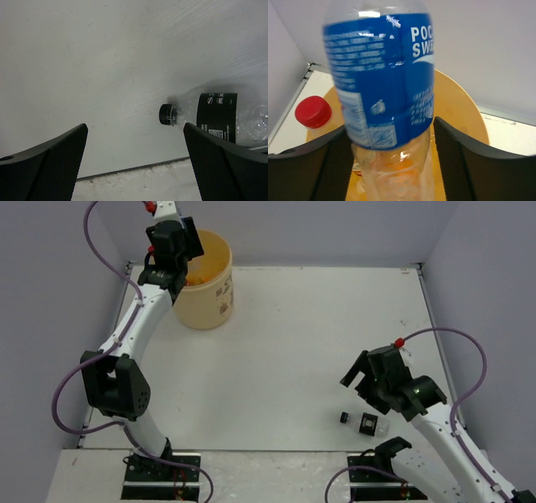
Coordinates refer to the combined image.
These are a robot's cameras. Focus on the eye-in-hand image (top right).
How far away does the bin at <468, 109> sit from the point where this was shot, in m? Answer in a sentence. The camera sees the bin at <468, 109> at a depth of 0.243 meters.
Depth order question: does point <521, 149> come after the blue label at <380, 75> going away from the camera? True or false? True.
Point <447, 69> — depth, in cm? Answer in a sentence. The estimated depth of point <447, 69> from the camera is 42.6 centimeters.
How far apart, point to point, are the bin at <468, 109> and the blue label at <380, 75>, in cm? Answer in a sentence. Measured point to point, the bin at <468, 109> and the blue label at <380, 75> are 19.4 centimeters apart.
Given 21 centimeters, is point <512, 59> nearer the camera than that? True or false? False.
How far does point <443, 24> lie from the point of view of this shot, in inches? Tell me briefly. Point <443, 24> has a depth from the camera of 12.5 inches.
